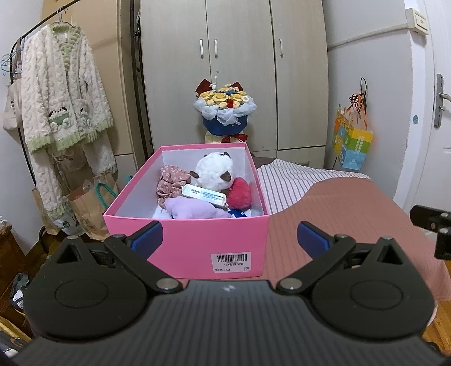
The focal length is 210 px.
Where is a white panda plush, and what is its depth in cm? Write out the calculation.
Pixel: (214, 170)
Edges: (194, 172), (233, 172)
Size in pixels = 233 − 194 = 39 px
Actual size ≈ 7.1 cm
Distance from the camera = focal length × actual size / size in pixels = 210 × 7.1 / 39 = 38.2 cm
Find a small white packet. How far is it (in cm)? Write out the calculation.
Pixel: (204, 194)
Edges: (182, 188), (226, 201)
Size in pixels = √((226 − 182)² + (201 − 188)²) = 46 px
Actual size ≈ 8.2 cm
Distance from the camera = focal length × actual size / size in pixels = 210 × 8.2 / 46 = 37.4 cm
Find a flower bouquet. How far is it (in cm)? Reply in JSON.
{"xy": [223, 112], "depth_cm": 80.8}
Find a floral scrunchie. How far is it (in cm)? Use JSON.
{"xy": [168, 183], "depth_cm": 44.1}
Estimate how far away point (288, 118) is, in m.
1.14
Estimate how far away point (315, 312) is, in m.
0.05
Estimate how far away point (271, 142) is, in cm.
118.4
